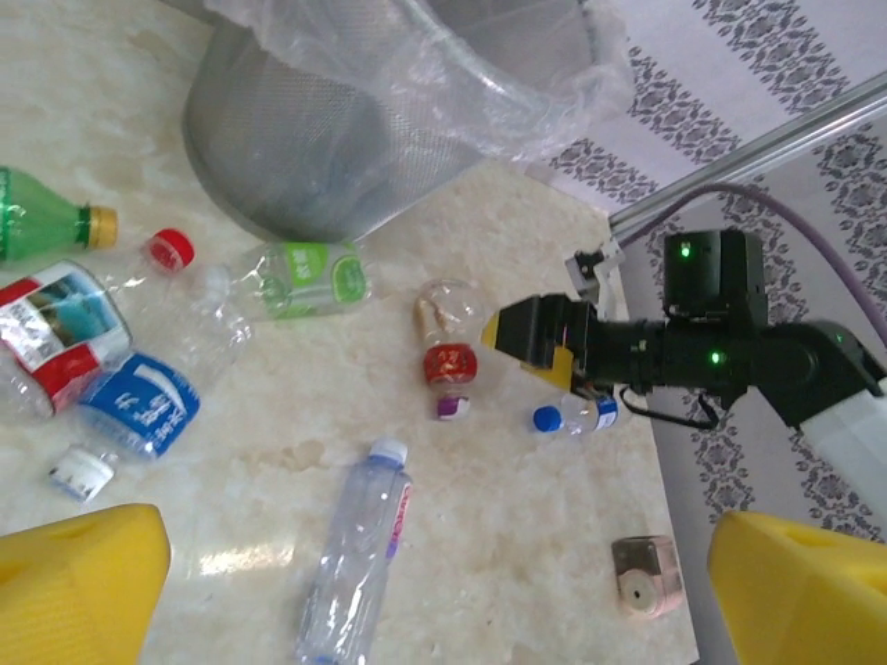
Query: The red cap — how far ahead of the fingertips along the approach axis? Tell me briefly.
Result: Around 327 mm forward.
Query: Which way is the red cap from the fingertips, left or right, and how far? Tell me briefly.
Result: Probably 202 mm left.
